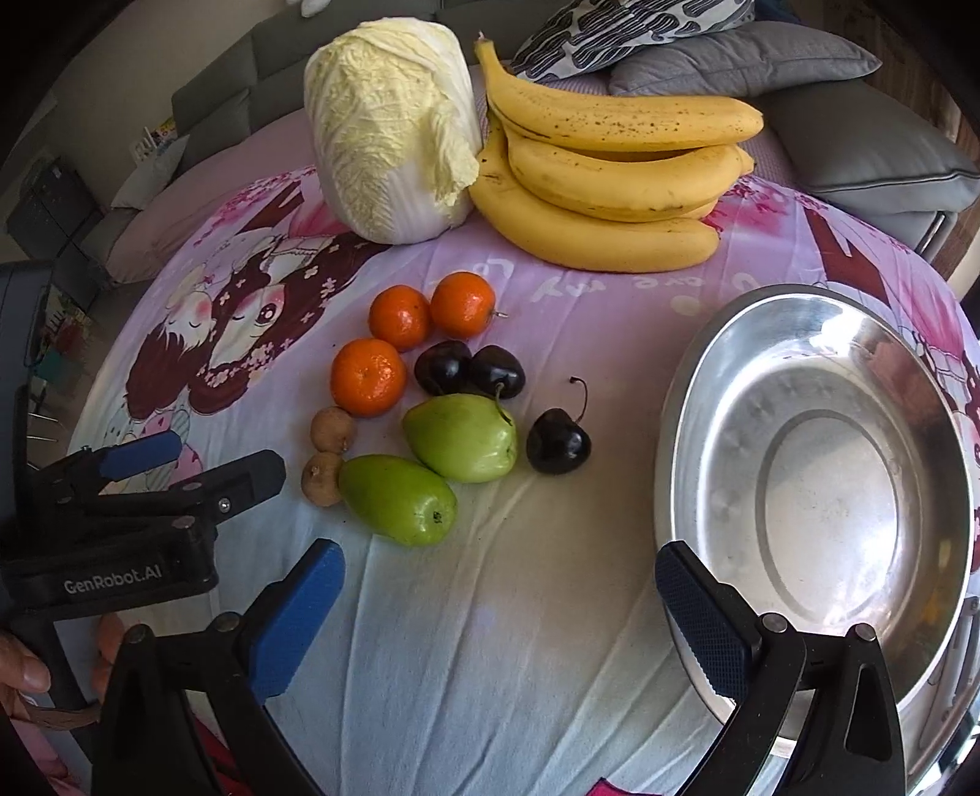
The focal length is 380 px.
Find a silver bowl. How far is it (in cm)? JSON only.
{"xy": [811, 465], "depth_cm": 14.3}
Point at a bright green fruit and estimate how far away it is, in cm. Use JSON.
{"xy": [406, 504], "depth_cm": 14.7}
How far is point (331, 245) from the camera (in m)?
0.274
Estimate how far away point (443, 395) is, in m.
0.168
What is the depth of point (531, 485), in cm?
16.7
